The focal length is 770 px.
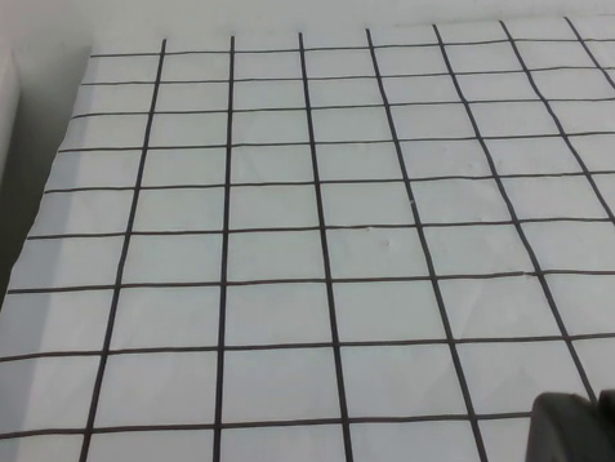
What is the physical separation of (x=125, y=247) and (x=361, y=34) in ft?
0.89

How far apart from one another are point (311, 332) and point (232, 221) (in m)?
0.09

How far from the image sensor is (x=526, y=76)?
1.690 feet

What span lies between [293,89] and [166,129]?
0.09 m

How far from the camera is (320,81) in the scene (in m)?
0.52

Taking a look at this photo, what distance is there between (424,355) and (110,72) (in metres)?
0.32

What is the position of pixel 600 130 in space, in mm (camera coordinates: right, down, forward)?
(172, -59, 462)

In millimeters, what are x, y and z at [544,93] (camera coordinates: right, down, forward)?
(150, -87, 499)

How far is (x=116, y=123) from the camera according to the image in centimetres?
47.5

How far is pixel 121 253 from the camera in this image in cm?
37.7

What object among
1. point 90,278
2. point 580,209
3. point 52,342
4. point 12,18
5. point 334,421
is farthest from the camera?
point 12,18

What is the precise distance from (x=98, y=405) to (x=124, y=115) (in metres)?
0.23

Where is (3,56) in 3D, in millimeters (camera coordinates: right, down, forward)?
(-217, -124, 552)

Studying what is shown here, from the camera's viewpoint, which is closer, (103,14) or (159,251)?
(159,251)

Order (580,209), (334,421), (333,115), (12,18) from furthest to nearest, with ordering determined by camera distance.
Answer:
(12,18)
(333,115)
(580,209)
(334,421)

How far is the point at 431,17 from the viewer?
575mm

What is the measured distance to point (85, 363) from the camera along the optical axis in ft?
1.05

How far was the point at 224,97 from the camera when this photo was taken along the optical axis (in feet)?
1.64

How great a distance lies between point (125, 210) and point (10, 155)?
0.23 meters

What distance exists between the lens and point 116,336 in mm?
334

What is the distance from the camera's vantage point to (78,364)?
321mm

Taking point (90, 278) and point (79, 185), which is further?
point (79, 185)

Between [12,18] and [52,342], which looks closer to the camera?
[52,342]
